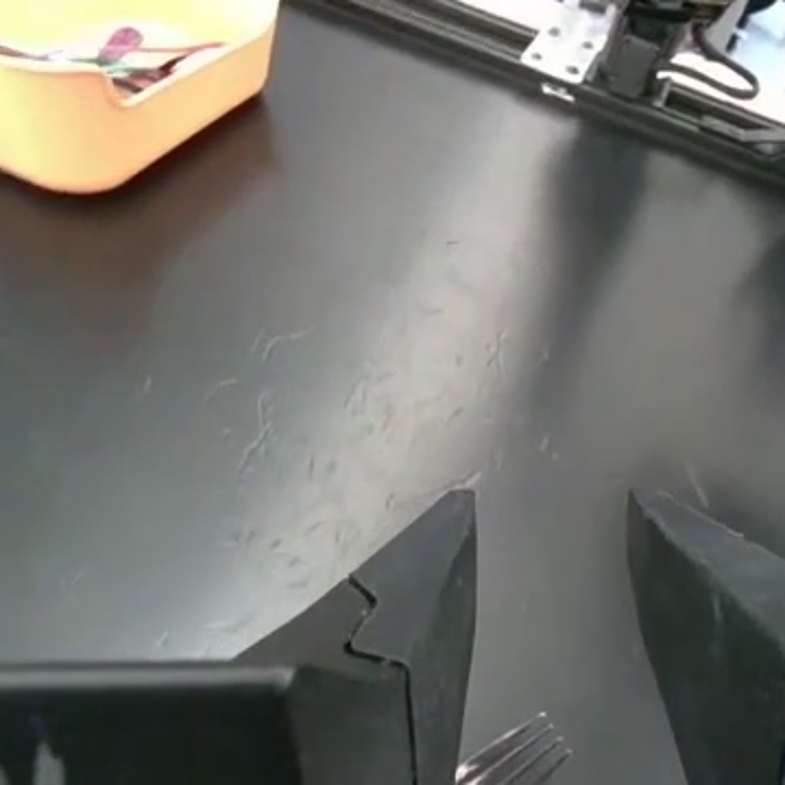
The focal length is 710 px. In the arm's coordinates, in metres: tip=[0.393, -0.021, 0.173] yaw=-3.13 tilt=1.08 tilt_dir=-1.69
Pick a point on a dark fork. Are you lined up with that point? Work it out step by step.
Dark fork: at (511, 755)
Spot straight below the gripper: below the picture
Offset right in the picture ≈ 0.039 m
Offset up in the picture ≈ 0.013 m
Picture right, in the arm's axes = (cos(yaw), sin(yaw)) = (cos(-3.13), sin(-3.13)) = (-1.000, -0.012)
Picture up, in the arm's axes = (-sin(yaw), cos(yaw)) = (0.012, -1.000)
Move = offset right · picture right + offset up · picture up = 0.039 · (-1.000, -0.012) + 0.013 · (0.012, -1.000) = (-0.039, -0.013) m
New position = tip + move = (0.393, -0.021) + (-0.039, -0.013) = (0.354, -0.034) m
Length of the move = √((-0.039)² + (-0.013)²) = 0.041 m
Lined up (within 0.02 m)? 0.041 ≥ 0.02, so no
